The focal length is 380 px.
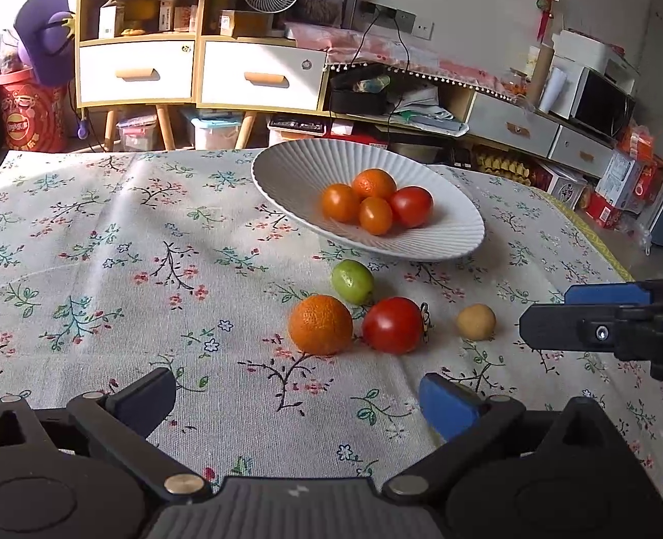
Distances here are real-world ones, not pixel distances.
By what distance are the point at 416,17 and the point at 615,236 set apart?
1.36 m

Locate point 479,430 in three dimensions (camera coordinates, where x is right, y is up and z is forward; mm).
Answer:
(35, -37, 79)

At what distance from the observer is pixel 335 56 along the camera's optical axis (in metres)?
0.99

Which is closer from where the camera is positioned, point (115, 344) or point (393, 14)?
point (115, 344)

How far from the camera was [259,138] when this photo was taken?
3.840ft

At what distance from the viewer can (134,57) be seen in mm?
841

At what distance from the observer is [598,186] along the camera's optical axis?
59.36 inches

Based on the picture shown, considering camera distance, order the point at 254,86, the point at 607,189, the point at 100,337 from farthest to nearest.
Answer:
the point at 607,189 > the point at 254,86 > the point at 100,337

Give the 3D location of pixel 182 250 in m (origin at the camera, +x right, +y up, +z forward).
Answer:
(-0.103, 0.014, 0.250)

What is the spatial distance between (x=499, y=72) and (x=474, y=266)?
1.44 m

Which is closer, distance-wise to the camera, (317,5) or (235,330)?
(235,330)

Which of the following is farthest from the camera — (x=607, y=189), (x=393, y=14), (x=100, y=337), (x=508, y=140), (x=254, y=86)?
(x=607, y=189)

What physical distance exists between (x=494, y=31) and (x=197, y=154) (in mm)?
1447

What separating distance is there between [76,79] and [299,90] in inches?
26.46

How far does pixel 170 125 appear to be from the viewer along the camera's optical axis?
104.6 cm

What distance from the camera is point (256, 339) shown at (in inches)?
8.51

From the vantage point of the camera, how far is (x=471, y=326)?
0.788ft

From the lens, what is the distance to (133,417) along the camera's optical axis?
0.09 metres

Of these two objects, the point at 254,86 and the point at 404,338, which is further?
the point at 254,86

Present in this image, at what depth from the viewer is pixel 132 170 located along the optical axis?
13.53 inches

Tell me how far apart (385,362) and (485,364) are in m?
0.07

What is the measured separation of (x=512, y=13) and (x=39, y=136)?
1.83 m

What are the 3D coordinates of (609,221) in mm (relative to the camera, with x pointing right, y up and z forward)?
(1382, 252, 1503)
